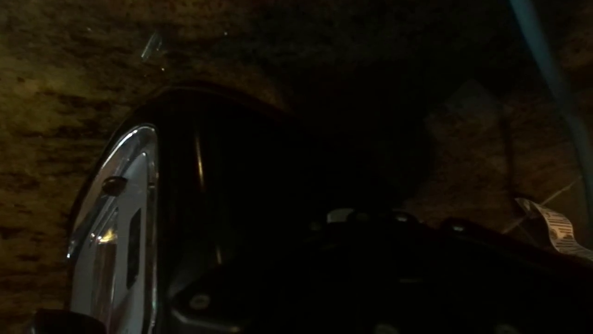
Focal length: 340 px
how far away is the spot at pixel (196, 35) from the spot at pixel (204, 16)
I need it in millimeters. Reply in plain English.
Between the spot at pixel (204, 16) and the spot at pixel (196, 35), the distance is 13 mm.
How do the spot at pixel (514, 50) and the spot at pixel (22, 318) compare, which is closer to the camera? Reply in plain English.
Looking at the spot at pixel (514, 50) and the spot at pixel (22, 318), the camera sits closer to the spot at pixel (514, 50).
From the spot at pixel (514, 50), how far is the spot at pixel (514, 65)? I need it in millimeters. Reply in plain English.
As the crow flies, the spot at pixel (514, 50) to the spot at pixel (514, 65) is 16 mm.
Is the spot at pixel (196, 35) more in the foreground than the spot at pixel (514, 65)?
yes
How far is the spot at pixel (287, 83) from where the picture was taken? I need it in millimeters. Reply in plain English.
Along the camera's viewing axis, the spot at pixel (287, 83) is 246 mm out.
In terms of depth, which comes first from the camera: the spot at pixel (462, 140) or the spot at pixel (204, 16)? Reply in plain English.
Comparing the spot at pixel (462, 140) and the spot at pixel (204, 16), the smaller distance from the camera belongs to the spot at pixel (204, 16).
